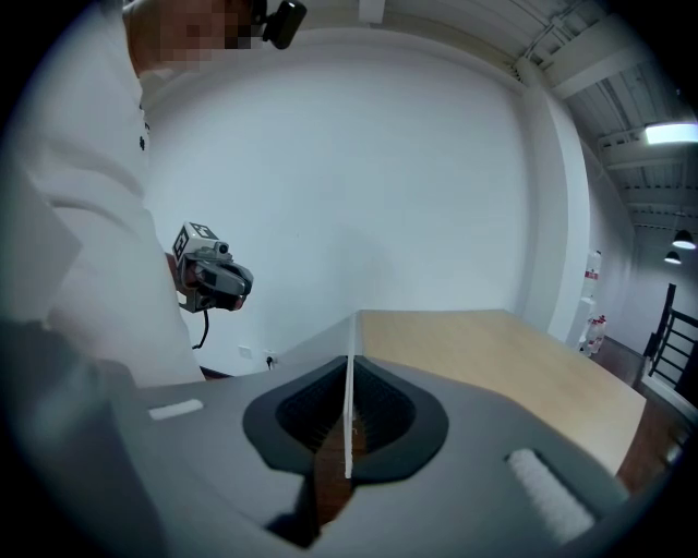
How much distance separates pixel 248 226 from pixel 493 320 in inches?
59.33

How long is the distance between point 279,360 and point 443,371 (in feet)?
3.42

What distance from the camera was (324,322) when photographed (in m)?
0.95

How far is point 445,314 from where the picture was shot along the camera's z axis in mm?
868

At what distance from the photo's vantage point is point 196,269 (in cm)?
24.1

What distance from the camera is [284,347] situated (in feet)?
3.34

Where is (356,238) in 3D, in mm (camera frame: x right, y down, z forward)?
(31, -203, 839)

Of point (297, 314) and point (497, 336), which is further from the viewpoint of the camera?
point (297, 314)

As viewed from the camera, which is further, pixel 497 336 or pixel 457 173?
pixel 457 173

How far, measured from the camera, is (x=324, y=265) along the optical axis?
0.88m

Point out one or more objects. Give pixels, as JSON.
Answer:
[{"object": "card", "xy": [349, 403]}]

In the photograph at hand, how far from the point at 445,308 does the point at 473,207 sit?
61.0cm

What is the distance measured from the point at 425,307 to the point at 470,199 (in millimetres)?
671

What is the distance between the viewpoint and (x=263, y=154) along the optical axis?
76.0cm

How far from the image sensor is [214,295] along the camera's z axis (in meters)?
0.29

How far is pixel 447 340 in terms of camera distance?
1.991 feet

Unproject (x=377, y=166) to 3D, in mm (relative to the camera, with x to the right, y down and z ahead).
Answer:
(144, -575, 753)
